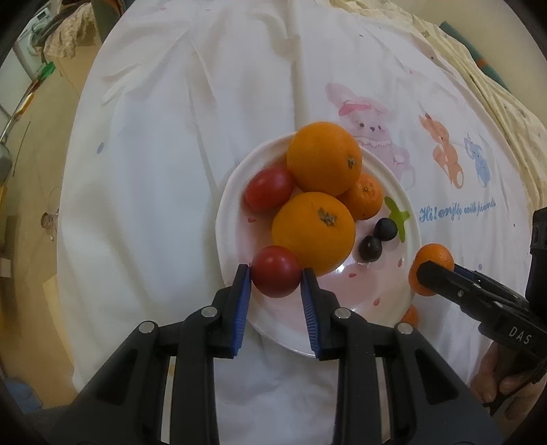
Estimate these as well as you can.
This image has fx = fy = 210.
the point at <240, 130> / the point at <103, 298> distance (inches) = 7.1
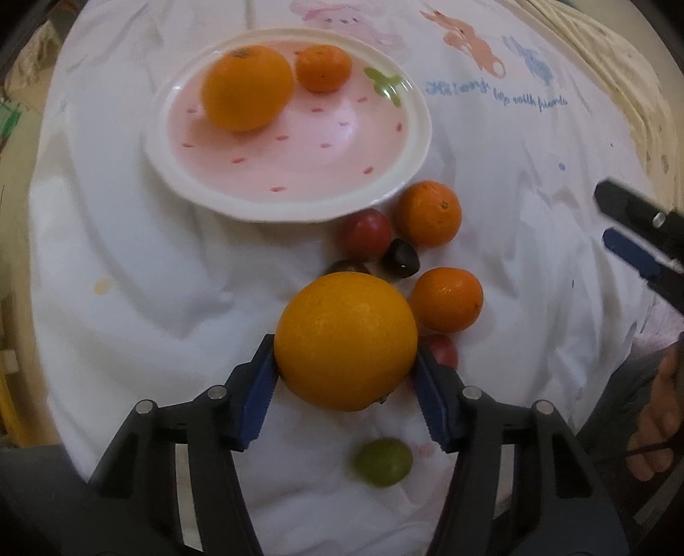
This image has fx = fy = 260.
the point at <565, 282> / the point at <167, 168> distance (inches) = 12.3
